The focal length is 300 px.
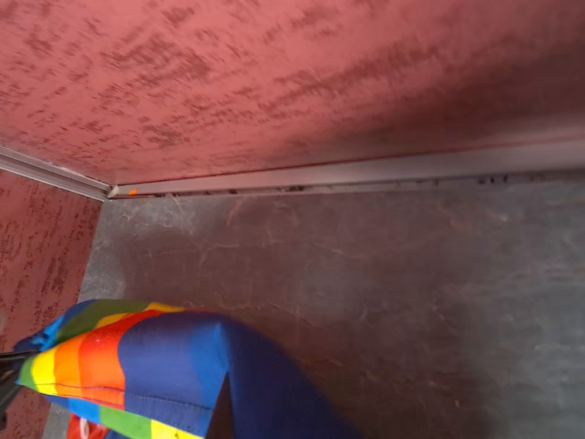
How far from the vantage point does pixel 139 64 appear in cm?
20.5

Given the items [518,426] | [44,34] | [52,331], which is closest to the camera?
[44,34]

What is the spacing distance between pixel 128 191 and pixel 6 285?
30.9cm

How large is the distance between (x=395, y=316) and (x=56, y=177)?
0.684 m

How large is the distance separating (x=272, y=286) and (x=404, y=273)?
135mm

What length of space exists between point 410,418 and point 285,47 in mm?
265

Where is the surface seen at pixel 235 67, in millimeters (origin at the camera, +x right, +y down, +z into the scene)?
(-40, -97, 202)

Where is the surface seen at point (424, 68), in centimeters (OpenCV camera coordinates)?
(7.5, -8.3, 19.4)

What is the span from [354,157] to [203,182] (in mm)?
237

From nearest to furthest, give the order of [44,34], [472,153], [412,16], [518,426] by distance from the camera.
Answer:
1. [412,16]
2. [44,34]
3. [518,426]
4. [472,153]

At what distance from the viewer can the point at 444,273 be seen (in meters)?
0.267

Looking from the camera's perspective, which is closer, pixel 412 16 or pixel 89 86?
pixel 412 16

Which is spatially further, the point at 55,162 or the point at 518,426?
the point at 55,162

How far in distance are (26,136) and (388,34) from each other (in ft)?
1.601

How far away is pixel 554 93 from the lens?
0.208 meters

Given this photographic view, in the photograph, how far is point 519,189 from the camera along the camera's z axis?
25.7cm

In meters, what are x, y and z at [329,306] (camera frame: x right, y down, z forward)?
(0.033, 0.079, 0.306)

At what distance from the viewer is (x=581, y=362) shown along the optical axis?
221mm

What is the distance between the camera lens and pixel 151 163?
43.4 centimetres

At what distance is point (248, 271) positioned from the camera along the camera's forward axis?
1.200ft

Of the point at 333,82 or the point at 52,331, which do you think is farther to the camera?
the point at 52,331

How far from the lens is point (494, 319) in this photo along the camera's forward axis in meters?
0.245

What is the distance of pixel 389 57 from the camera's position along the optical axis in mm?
186
